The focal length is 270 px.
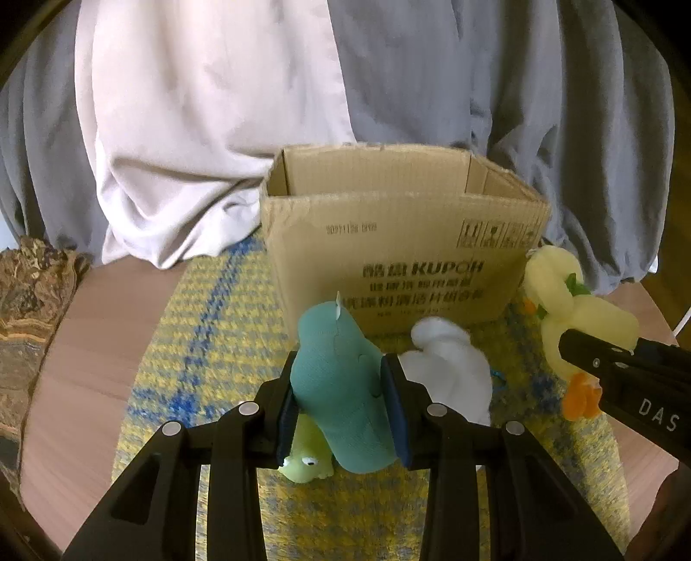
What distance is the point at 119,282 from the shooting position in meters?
0.347

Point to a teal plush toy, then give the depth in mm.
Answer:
[341, 380], 96 mm

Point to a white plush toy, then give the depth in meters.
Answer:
(449, 367), 0.168 meters

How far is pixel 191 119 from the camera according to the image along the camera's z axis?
26.1cm

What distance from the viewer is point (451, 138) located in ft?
1.042

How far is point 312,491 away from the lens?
0.157m

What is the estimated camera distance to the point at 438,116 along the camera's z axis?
0.297 meters

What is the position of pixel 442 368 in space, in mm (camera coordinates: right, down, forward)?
(66, 50, 163)

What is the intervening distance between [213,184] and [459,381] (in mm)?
405

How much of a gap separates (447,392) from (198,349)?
243 mm

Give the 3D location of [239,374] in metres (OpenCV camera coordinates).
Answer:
(-0.098, 0.078, 0.232)

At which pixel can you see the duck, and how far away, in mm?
(557, 294), 120 mm

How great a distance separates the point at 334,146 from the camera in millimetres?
258

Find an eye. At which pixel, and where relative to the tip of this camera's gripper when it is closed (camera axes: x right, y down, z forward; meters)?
(308, 462), offset (-0.021, 0.071, 0.011)

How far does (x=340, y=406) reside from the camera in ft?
0.308

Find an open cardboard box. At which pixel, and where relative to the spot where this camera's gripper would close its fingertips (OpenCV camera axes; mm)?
(402,242), offset (42, -70, 48)

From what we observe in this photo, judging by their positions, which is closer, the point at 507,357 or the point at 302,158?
the point at 507,357

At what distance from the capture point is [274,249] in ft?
0.576

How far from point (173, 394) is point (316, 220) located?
0.215 metres

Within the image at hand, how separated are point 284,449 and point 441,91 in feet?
1.325

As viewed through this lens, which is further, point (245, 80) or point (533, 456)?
point (245, 80)

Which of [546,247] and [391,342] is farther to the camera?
[391,342]
